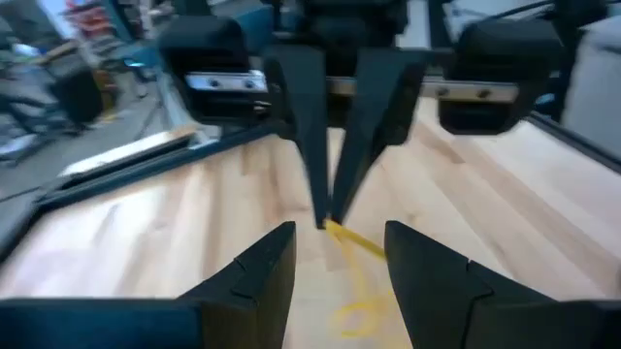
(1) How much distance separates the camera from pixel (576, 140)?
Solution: 32.0 centimetres from the camera.
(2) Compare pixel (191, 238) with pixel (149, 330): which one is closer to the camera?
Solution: Pixel (149, 330) sits closer.
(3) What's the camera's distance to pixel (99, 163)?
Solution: That's 59.9 centimetres.
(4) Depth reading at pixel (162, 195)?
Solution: Maybe 47.3 centimetres.
